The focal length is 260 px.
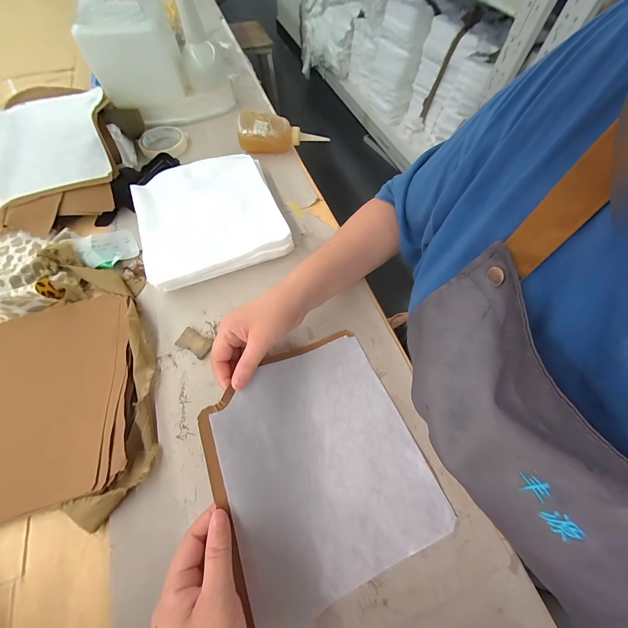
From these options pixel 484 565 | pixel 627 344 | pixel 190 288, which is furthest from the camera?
pixel 190 288

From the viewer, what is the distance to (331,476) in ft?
0.937

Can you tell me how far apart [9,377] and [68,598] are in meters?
0.263

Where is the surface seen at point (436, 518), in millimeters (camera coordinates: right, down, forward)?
(126, 210, 271)

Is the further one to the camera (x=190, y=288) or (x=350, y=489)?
(x=190, y=288)

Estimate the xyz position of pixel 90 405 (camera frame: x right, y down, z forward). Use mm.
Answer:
(-271, 111, 320)

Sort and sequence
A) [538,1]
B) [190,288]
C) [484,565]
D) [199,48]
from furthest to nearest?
1. [538,1]
2. [199,48]
3. [190,288]
4. [484,565]

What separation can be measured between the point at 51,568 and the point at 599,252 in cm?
52.1

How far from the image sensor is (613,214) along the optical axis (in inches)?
5.98

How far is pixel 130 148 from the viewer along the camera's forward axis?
518 millimetres

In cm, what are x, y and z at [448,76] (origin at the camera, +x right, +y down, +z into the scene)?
(67.7, -119.8, 133.3)

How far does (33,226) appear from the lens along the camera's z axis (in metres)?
0.433

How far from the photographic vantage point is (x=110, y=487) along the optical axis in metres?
0.270

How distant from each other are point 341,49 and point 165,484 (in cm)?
257.3

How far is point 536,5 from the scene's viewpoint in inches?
30.89

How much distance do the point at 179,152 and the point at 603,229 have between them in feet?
2.172

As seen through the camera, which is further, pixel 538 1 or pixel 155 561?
pixel 538 1

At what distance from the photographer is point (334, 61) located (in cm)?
188.8

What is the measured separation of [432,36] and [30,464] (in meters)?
2.053

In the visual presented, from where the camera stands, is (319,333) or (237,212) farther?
(237,212)

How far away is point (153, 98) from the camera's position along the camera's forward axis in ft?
1.774

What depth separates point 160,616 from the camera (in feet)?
0.602

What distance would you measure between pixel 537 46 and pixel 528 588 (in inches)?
53.86
